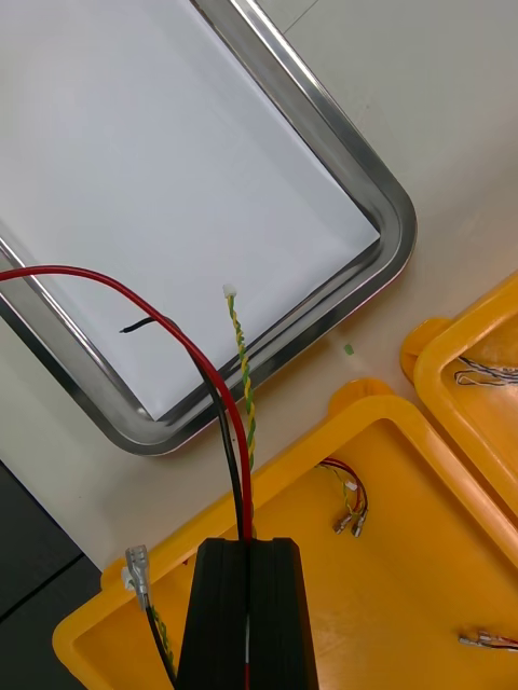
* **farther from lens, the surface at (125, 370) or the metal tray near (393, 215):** The surface at (125, 370).
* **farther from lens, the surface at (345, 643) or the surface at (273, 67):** The surface at (345, 643).
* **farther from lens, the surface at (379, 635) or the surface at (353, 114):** The surface at (379, 635).
